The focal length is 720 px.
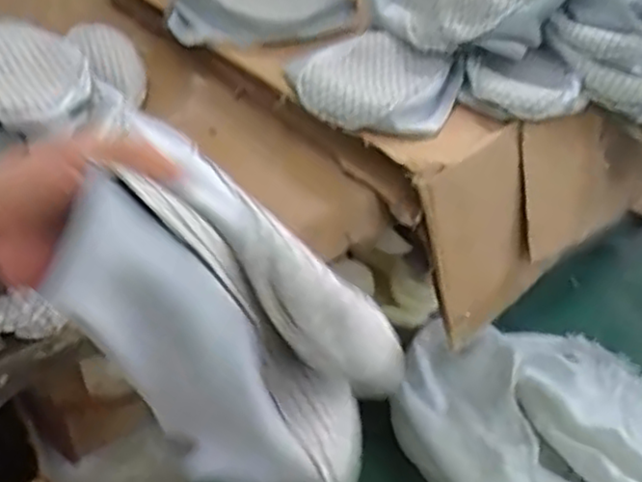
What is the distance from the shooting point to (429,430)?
1409 millimetres

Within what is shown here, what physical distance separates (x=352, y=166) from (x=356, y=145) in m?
0.036

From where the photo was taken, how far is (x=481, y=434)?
1.384 meters

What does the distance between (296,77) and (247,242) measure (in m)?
0.756

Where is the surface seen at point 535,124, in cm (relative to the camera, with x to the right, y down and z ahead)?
(32.8, -17.7, 111.1)

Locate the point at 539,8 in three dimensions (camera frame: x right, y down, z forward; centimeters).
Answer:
(36.5, -38.8, 122.7)

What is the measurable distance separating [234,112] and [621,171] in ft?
2.309

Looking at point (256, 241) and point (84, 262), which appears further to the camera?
point (256, 241)

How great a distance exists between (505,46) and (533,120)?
0.557 feet

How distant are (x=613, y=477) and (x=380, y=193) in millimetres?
673

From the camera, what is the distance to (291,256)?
15.48 inches

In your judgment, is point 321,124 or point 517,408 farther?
point 517,408

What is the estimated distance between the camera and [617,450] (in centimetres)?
126.2

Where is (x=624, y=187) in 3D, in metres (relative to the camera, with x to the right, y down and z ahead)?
(0.567, -0.099, 1.355)

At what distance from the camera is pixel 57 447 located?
132.7 cm

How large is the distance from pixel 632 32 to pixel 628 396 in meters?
0.717

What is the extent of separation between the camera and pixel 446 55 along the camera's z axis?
1.199 meters

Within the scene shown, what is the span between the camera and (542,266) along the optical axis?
1.179m

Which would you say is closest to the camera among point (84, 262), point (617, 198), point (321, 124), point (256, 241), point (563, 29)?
point (84, 262)

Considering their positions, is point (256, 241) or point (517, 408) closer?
point (256, 241)

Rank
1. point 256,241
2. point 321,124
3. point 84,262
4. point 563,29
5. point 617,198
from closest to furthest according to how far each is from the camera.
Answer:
point 84,262 → point 256,241 → point 321,124 → point 563,29 → point 617,198

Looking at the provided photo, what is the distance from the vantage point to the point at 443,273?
3.441ft

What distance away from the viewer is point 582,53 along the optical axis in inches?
47.72
